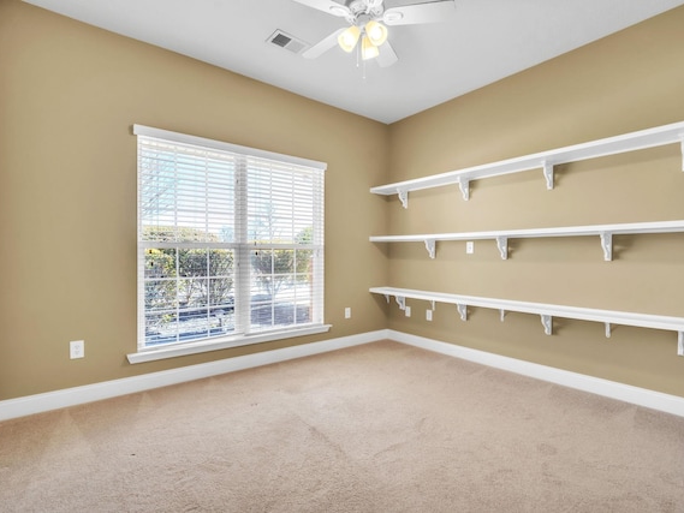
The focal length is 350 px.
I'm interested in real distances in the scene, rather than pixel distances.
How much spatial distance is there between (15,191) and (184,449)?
81.8 inches

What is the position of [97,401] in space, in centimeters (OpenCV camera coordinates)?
(-183, 109, 265)

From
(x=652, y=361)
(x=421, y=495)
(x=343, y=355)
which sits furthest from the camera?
(x=343, y=355)

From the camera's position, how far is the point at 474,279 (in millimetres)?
3628

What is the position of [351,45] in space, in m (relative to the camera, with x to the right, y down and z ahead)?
(0.06, -1.31, 2.15)

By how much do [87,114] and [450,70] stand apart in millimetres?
3049

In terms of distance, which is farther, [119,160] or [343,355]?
[343,355]

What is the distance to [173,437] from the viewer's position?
217cm

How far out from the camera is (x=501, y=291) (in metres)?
3.39

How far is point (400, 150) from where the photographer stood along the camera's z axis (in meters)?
4.48

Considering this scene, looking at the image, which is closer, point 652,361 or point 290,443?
point 290,443

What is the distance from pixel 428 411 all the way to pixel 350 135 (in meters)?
3.17

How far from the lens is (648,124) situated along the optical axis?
250cm

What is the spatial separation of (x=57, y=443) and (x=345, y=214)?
3.17m

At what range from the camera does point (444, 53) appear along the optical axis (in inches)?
116

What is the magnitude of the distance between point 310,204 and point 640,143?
2898 mm

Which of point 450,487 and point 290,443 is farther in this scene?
point 290,443

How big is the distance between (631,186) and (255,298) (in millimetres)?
3315

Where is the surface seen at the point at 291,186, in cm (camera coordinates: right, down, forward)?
(-54, -75, 374)

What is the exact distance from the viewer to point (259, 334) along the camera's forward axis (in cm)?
347

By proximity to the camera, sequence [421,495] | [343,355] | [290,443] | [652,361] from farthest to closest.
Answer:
[343,355], [652,361], [290,443], [421,495]

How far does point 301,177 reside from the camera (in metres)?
3.82

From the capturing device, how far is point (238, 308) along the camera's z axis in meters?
3.36
